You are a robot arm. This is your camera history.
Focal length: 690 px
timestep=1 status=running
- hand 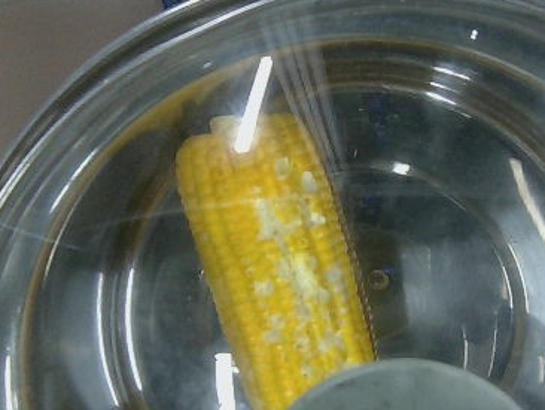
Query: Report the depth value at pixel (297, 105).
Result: 227 millimetres
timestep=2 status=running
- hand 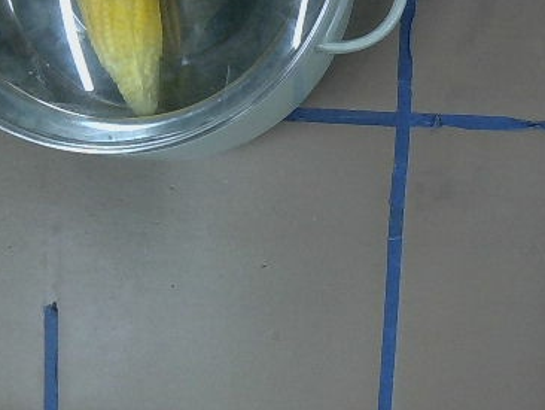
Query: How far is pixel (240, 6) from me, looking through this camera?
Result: 445 millimetres
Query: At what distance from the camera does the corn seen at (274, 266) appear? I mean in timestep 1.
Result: 231 millimetres
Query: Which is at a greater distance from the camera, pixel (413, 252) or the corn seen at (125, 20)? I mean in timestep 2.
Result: pixel (413, 252)
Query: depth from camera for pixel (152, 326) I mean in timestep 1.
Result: 252 millimetres
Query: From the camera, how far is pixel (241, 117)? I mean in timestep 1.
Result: 224 millimetres
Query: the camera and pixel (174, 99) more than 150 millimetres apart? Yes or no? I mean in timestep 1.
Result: yes
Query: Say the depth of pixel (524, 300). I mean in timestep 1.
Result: 274 millimetres
